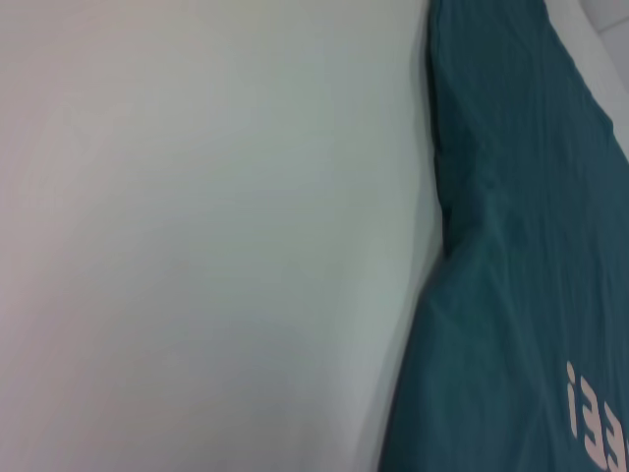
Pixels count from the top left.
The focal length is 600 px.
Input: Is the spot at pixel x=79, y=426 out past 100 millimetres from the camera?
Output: Yes
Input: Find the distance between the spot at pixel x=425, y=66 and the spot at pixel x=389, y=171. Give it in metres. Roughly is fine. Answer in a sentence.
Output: Taking depth into account, the spot at pixel x=425, y=66 and the spot at pixel x=389, y=171 are 0.11 metres apart.
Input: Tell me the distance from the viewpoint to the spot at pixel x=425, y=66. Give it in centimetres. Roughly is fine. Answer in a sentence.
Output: From where the picture was taken, the spot at pixel x=425, y=66 is about 36 centimetres away.
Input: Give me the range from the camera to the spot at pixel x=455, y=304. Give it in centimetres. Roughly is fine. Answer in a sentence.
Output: Looking through the camera, the spot at pixel x=455, y=304 is about 27 centimetres away.
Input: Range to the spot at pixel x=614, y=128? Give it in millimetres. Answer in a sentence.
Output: The distance from the camera to the spot at pixel x=614, y=128 is 802 millimetres.
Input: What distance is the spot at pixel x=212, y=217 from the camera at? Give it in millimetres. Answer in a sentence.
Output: The distance between the lens and the spot at pixel x=212, y=217 is 181 millimetres.
